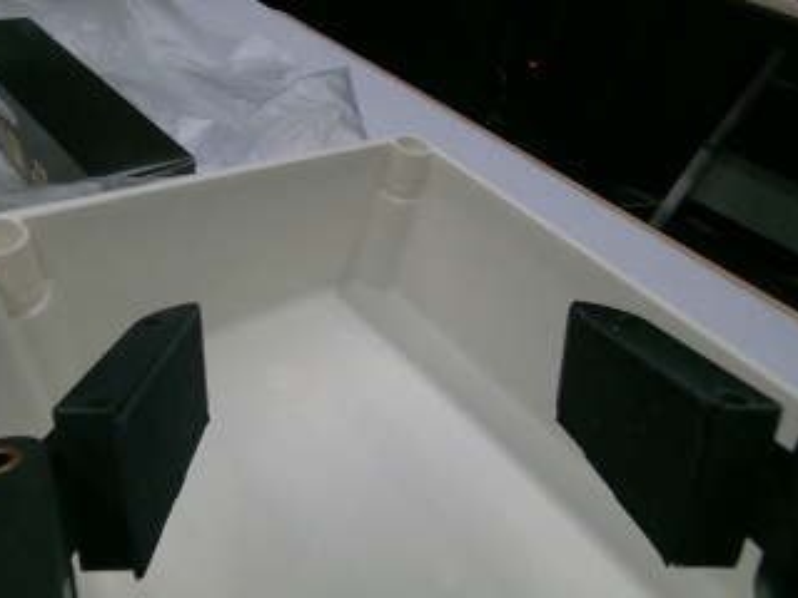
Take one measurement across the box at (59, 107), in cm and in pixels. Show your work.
Real size ≈ 6.3 cm
Opposite edges: (13, 161), (91, 70)
Size in the image = sqrt((91 - 13)^2 + (161 - 70)^2) = 120 px
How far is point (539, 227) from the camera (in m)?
0.221
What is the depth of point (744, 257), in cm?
192.1
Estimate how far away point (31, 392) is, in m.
0.167
